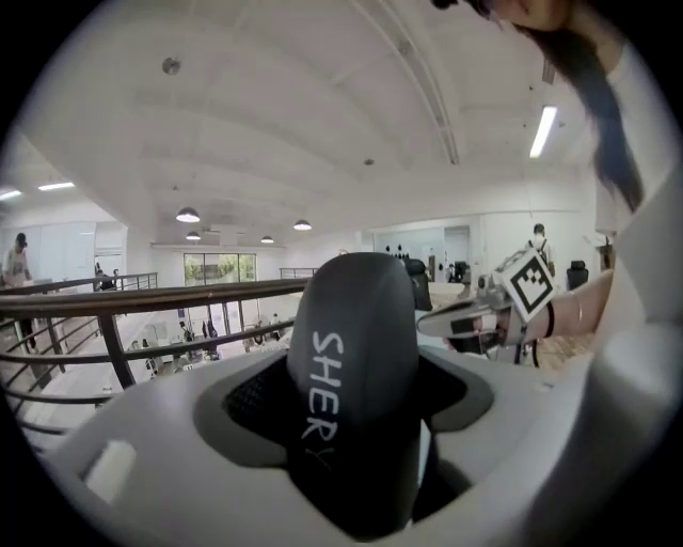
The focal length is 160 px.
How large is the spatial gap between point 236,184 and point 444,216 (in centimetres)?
514.8

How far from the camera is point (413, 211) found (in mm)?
3457

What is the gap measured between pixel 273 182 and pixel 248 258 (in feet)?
11.137

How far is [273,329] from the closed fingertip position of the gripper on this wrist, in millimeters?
757

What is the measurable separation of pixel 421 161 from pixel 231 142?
406.6cm

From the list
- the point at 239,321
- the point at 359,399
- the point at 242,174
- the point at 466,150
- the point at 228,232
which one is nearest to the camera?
the point at 359,399

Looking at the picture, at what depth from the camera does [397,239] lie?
5036 mm

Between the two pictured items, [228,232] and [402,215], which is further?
[228,232]

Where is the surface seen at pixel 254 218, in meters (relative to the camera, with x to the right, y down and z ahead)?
(-3.292, -1.906, 5.254)

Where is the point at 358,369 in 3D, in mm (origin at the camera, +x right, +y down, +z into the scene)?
(6, 49, 73)

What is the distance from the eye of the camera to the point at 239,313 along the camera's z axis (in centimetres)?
584.0

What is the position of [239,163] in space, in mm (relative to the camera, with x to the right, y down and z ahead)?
(-2408, -2442, 2886)

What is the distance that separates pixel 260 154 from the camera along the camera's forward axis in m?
2.759

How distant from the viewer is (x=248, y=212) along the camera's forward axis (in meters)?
4.839

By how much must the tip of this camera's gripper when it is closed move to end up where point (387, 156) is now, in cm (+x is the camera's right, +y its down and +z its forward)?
(93.6, -257.9, 294.7)

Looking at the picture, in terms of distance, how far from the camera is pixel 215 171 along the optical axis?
2782mm

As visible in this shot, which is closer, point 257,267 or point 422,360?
point 422,360

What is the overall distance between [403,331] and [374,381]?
32 millimetres

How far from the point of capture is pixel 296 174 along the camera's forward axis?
3.643m

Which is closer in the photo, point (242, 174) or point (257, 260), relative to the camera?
point (242, 174)

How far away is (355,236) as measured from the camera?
15.236ft

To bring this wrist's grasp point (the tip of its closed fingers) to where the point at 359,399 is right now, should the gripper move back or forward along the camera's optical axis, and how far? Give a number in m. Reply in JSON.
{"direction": "back", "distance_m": 0.040}

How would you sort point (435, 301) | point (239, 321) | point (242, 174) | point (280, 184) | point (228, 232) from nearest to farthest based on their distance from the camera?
point (435, 301)
point (242, 174)
point (280, 184)
point (228, 232)
point (239, 321)

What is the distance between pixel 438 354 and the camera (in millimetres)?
89

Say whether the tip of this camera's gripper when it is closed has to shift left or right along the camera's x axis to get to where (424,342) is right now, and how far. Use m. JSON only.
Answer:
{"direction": "right", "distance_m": 0.322}

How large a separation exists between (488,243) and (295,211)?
18.880ft

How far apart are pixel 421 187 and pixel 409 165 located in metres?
0.624
